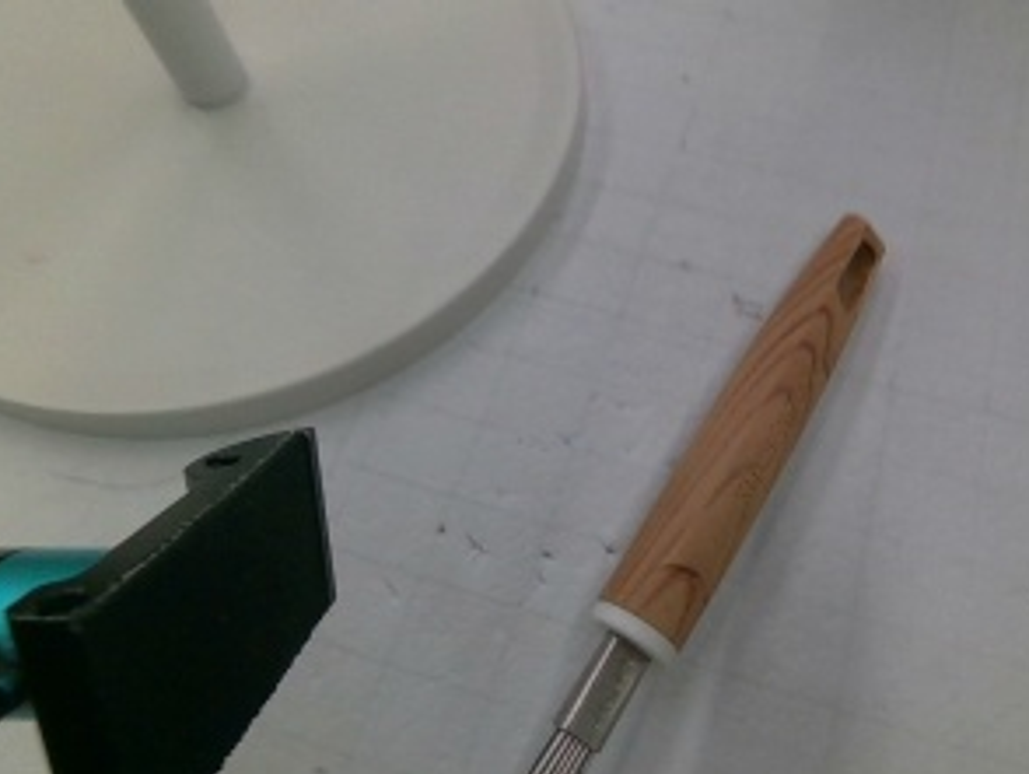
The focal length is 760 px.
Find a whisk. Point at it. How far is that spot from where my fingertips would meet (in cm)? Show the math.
Where the fingertips would meet: pixel (685, 463), depth: about 11.2 cm
Whisk: pixel (694, 527), depth: about 15.2 cm
Forward = object depth - fingertip depth = 15.2 - 11.2 = 4.0 cm
Right of the fingertips: about 0.6 cm
Down from the fingertips: about 1.5 cm
Straight-line distance = sqrt(forward^2 + right^2 + down^2) = sqrt(4.0^2 + 0.6^2 + 1.5^2) = 4.3 cm
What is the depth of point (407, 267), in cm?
19.1
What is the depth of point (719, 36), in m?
0.244
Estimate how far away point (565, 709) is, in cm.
15.7
